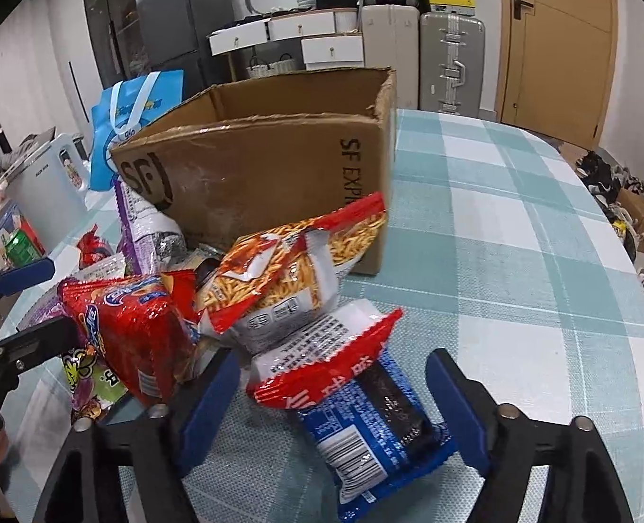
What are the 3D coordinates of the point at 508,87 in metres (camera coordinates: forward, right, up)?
(1.941, 1.719, 1.678)

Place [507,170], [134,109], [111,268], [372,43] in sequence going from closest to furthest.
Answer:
[111,268] < [507,170] < [134,109] < [372,43]

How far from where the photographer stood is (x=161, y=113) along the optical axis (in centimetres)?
51.7

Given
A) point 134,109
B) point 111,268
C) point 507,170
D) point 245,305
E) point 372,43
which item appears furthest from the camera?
point 372,43

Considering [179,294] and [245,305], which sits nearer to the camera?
[245,305]

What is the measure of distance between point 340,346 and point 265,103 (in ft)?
0.920

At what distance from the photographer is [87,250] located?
15.4cm

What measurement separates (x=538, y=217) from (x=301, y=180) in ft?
0.795

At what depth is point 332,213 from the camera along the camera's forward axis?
0.392 feet

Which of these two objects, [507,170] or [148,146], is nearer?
[148,146]

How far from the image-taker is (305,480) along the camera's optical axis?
0.370ft

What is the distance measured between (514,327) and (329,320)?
130 mm

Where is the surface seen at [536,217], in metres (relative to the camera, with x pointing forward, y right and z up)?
(0.232, 0.215, 0.048)

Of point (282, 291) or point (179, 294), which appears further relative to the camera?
point (179, 294)

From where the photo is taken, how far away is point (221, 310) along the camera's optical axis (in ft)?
0.305

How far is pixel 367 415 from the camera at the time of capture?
10.8cm

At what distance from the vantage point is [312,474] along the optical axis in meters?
0.115

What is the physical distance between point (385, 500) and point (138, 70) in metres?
3.345

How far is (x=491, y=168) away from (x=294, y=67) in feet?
7.777

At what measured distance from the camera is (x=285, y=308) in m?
0.112

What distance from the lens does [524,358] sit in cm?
14.0

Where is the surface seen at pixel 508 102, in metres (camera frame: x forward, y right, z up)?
(2.043, 1.746, 1.558)

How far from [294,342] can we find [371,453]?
0.055 metres
